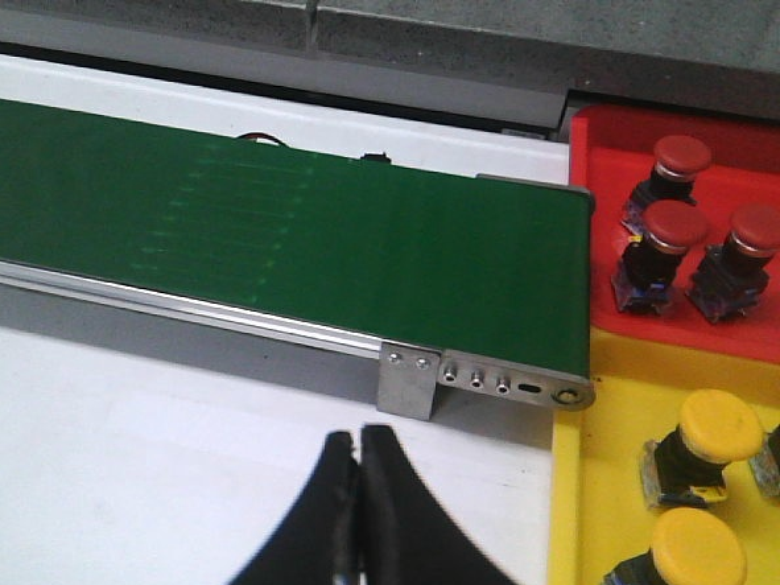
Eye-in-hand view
Measured only along the gripper's pointing direction, how far away from the fingertips is the green conveyor belt at (412, 256)? -> The fingertips would draw even with the green conveyor belt at (412, 256) after a forward move of 27.8 cm.
what's the forward distance to the red cap at (684, 155) from the fingertips along the gripper's axis -> The along-axis distance from the fingertips to the red cap at (684, 155) works out to 35.4 cm.
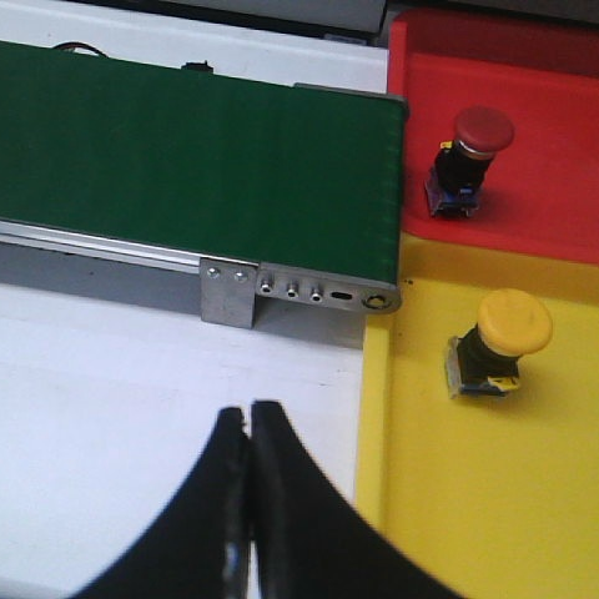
Measured only along the gripper's pointing direction, how far away from the fingertips is the metal bracket at (227, 281)? -> The fingertips would draw even with the metal bracket at (227, 281) after a forward move of 23.5 cm.
what's the forward distance to the red tray at (565, 192) from the fingertips along the gripper's axis -> The along-axis distance from the fingertips to the red tray at (565, 192) works out to 36.8 cm.
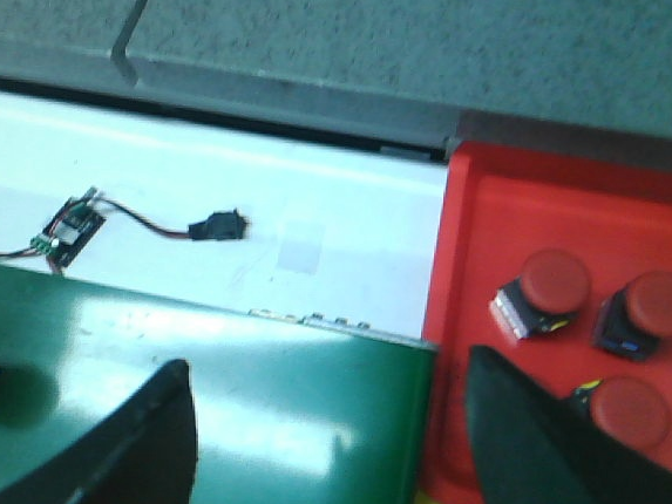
Measured only along the gripper's pointing direction, how far away from the fingertips is the small circuit board at (61, 240)? -> The fingertips would draw even with the small circuit board at (61, 240) after a forward move of 30.6 cm.
what's the forward distance to the red cap at (554, 279) from the fingertips along the gripper's axis -> The along-axis distance from the fingertips to the red cap at (554, 279) works out to 19.7 cm.
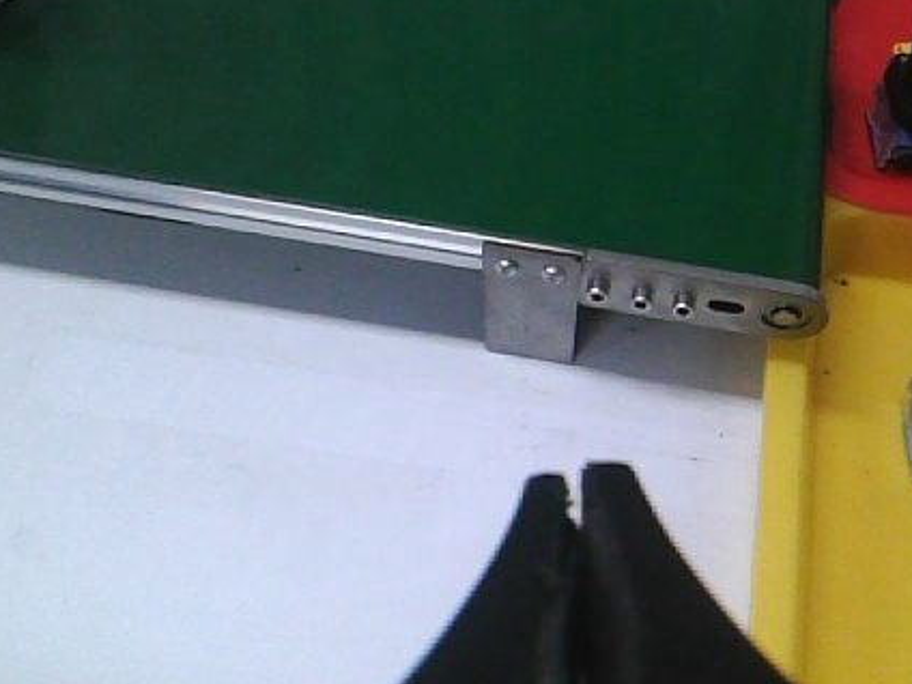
Measured only along the gripper's pointing direction, how far away from the fingertips is the metal bracket at (530, 282)? -> The fingertips would draw even with the metal bracket at (530, 282) after a forward move of 23.4 cm.
